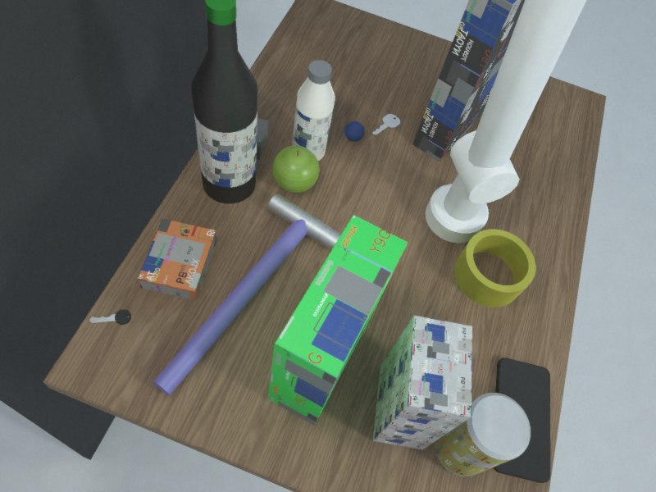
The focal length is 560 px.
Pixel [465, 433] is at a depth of 56.2 centimeters.
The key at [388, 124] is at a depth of 90.0 centimeters.
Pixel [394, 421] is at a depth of 56.6 centimeters.
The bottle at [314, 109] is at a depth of 74.8 centimeters.
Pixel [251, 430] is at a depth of 64.2 centimeters.
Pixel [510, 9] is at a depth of 63.8 centimeters.
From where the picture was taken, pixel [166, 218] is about 76.7 centimeters away.
